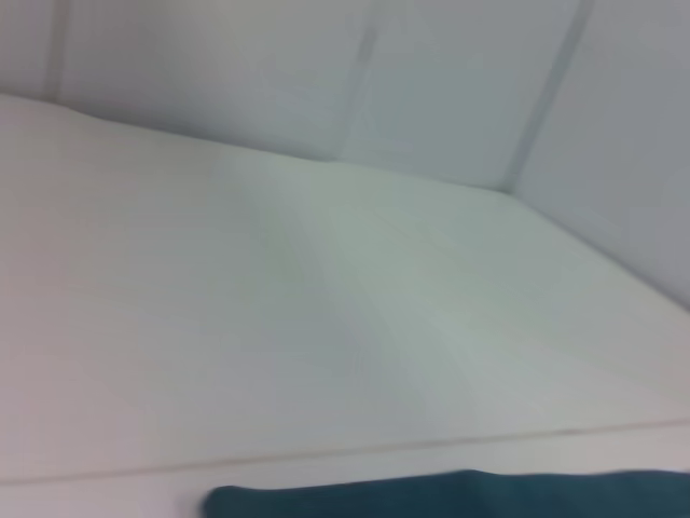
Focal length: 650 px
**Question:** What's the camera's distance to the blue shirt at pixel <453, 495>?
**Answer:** 394 mm, roughly.

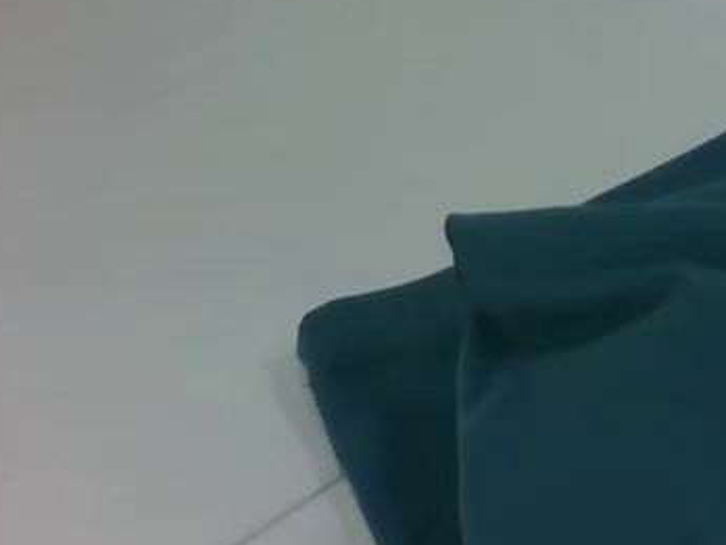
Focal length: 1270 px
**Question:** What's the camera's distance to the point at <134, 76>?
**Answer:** 516 mm, roughly.

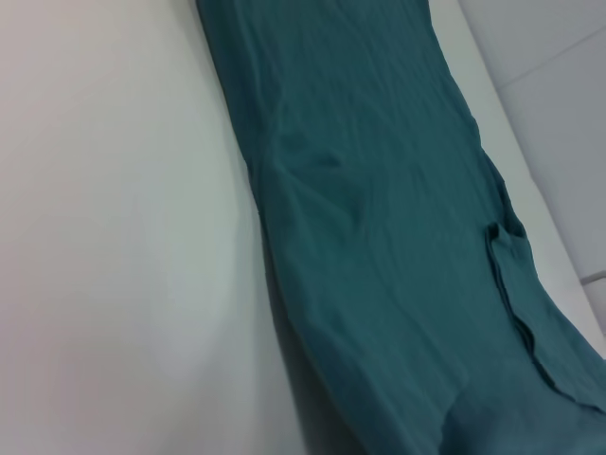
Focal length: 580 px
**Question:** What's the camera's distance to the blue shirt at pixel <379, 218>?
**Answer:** 378 mm, roughly.

